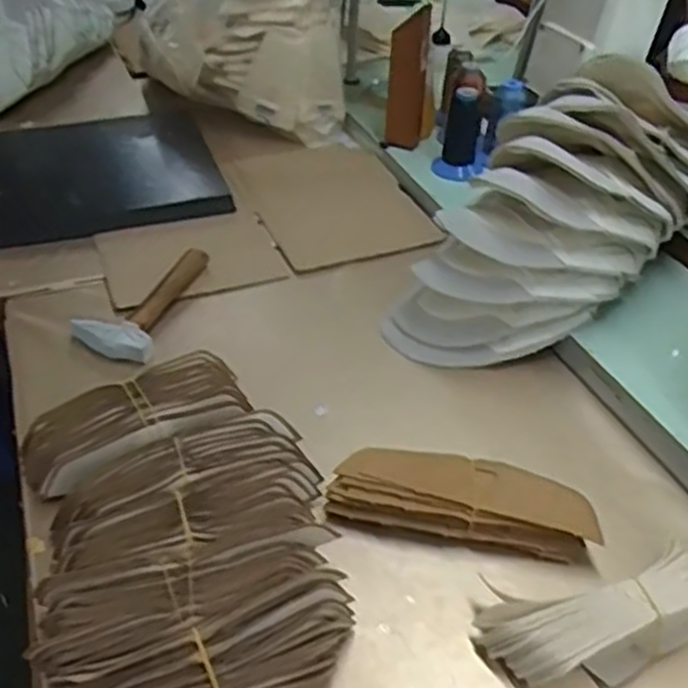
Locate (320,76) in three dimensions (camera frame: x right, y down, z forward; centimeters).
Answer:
(-3.5, -38.9, 115.0)

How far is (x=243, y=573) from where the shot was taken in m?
0.553

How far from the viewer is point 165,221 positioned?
1.004 meters

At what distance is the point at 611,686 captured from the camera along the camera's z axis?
0.543 m

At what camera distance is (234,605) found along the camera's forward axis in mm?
530

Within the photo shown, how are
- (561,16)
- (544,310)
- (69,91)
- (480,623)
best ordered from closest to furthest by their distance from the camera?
(480,623) < (544,310) < (561,16) < (69,91)

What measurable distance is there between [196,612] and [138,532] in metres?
0.082

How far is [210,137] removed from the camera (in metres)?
1.127

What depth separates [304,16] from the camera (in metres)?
1.170

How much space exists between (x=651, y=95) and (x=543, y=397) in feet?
1.093

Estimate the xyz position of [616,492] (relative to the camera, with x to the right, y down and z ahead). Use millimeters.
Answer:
(233, 127, 685)

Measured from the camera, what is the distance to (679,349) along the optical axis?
765 mm

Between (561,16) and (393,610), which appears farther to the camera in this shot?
(561,16)

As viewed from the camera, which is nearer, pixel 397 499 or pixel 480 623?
pixel 480 623

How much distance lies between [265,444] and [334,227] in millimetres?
706

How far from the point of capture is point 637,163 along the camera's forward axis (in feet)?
2.540

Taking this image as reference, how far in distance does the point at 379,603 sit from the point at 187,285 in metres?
0.448

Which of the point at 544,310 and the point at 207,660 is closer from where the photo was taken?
the point at 207,660

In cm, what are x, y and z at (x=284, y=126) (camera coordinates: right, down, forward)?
(-8.7, -31.8, 115.3)

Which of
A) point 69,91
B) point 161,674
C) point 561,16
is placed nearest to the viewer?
point 161,674

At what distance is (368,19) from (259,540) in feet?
3.731

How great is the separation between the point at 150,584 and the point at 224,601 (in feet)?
0.169

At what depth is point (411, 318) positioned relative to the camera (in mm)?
831
